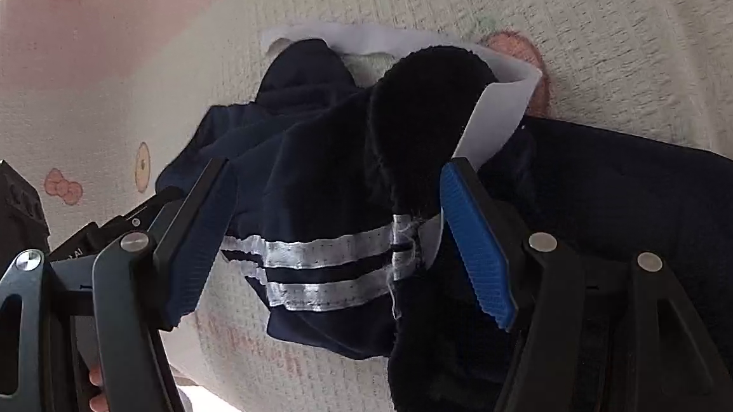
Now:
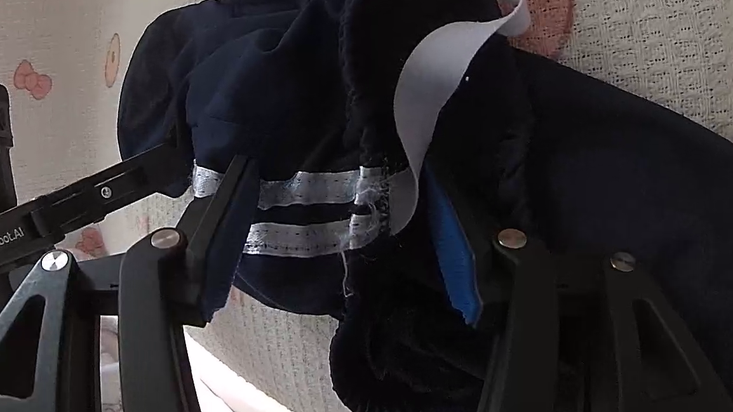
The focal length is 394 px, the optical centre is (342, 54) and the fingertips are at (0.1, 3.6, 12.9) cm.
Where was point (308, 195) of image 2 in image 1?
[356, 253]
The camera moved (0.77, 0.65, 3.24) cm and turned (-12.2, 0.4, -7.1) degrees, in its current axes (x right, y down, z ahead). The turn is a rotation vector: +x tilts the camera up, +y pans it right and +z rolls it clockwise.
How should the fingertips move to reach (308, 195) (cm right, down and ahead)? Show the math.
In image 1: (356, 253)
Lens distortion: too large to triangulate
Estimated depth ~ 11.1 cm
Right of the camera ~ -1.0 cm
Down from the camera ~ 4.2 cm
From the fingertips = (right, down, depth) - fingertips = (-1.0, 4.2, 11.1) - (0.1, 3.6, 12.9) = (-1.1, 0.6, -1.8) cm
Between the fingers? yes
